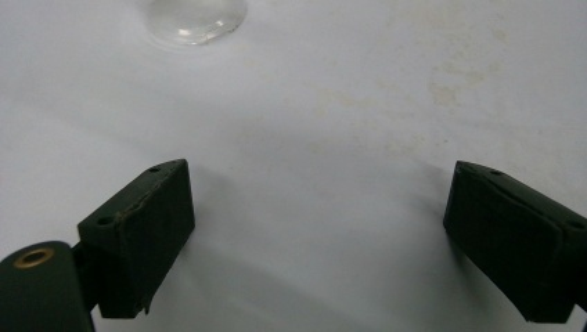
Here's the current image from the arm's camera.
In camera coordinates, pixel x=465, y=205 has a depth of 7.9 cm.
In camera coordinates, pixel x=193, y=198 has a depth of 10.4 cm.
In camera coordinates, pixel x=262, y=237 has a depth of 9.8 cm.
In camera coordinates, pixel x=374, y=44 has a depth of 13.6 cm.
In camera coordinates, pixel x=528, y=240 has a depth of 6.1 cm.
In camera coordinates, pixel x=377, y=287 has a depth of 9.1 cm.
